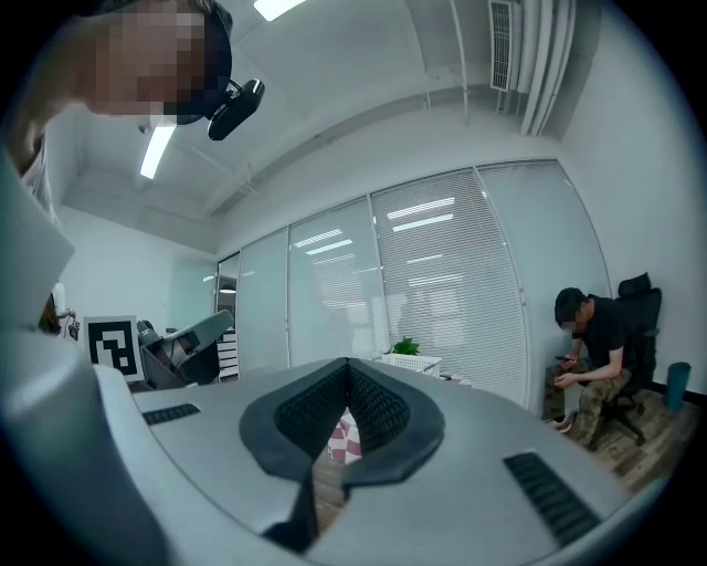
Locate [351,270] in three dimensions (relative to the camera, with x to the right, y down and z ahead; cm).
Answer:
(-1.0, -8.7, 157.6)

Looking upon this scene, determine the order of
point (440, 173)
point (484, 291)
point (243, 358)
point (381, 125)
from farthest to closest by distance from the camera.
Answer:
point (243, 358) → point (381, 125) → point (440, 173) → point (484, 291)

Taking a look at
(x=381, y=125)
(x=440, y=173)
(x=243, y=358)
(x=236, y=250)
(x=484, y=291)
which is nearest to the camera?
(x=484, y=291)

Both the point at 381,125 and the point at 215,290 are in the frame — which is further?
the point at 215,290

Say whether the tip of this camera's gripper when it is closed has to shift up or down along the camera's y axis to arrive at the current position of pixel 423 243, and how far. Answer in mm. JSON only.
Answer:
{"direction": "up", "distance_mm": 359}

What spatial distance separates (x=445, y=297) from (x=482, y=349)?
497 millimetres

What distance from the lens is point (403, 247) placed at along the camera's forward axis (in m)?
1.416

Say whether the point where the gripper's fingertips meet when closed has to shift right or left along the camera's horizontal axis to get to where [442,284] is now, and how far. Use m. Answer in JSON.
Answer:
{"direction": "right", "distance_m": 0.720}

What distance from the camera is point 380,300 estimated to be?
1.412 m

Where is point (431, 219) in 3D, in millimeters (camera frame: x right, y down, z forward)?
(696, -533, 1355)

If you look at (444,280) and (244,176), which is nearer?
(444,280)

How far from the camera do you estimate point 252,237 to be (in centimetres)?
238.2

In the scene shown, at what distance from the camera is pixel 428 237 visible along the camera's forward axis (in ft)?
4.403

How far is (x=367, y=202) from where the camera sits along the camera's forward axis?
1646 millimetres

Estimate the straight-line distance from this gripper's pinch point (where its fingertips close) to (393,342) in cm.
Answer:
133.0

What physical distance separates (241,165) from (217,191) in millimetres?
853

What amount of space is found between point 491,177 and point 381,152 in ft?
4.019

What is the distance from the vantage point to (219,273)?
2.795 m

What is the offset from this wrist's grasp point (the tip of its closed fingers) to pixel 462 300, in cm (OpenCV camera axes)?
(85.3, 10.7, 104.6)

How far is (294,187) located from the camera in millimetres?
2184

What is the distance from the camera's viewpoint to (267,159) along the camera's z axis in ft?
6.507

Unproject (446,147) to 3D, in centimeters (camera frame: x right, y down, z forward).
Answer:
(100.4, -141.0, 136.8)

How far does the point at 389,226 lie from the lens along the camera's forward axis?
1504mm

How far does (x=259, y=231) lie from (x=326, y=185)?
1.269 meters

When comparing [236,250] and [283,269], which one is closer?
[283,269]

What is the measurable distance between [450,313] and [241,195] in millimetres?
3902

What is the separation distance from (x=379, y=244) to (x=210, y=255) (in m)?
3.328
